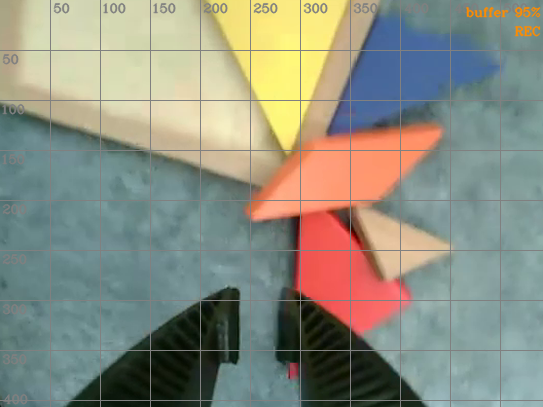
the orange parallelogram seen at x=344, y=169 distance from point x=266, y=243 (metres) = 0.049
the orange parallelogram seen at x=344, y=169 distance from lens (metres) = 0.162
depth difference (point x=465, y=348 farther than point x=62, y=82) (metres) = 0.048
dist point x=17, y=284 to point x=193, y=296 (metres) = 0.076
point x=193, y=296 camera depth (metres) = 0.203
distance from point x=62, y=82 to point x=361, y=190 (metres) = 0.113
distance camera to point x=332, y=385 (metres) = 0.089
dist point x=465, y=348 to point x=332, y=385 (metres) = 0.149
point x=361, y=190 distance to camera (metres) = 0.170
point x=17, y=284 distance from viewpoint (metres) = 0.200
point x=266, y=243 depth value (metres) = 0.192
